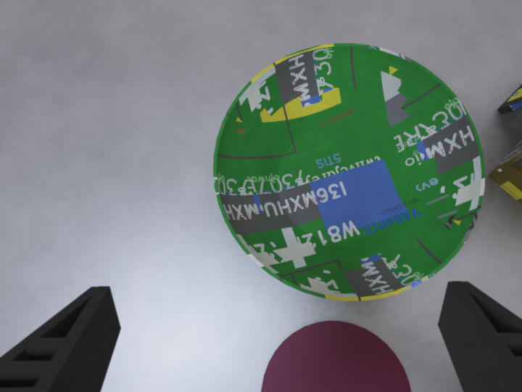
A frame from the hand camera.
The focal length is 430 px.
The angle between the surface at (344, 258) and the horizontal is 43°.
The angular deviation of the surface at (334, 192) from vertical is 90°.
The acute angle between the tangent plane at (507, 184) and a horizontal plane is 90°.
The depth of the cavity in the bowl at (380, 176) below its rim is 4.5 cm.
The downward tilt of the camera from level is 76°.
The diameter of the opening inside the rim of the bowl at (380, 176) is 16.3 cm.
